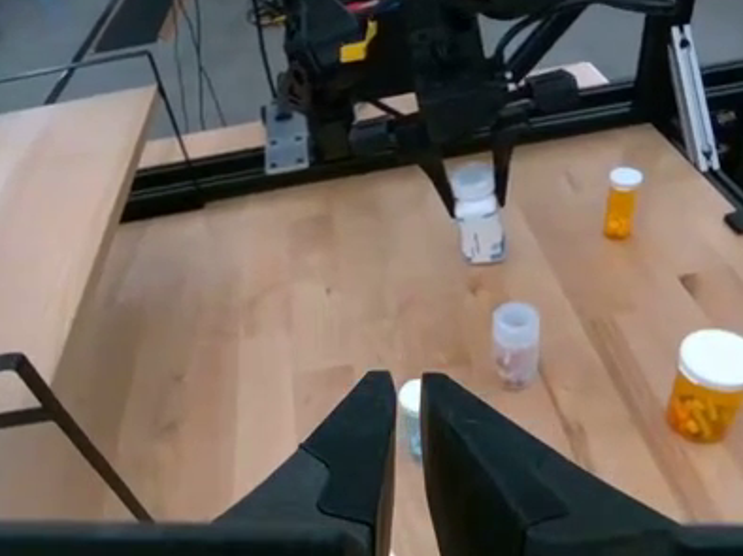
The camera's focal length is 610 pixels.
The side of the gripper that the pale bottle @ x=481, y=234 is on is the right.
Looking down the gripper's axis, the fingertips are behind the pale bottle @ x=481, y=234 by 16.7 in.
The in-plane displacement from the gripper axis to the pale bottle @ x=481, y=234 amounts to 4.1 in right and 2.8 in down.
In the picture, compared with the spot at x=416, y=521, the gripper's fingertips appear higher.
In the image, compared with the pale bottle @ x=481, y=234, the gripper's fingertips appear lower.
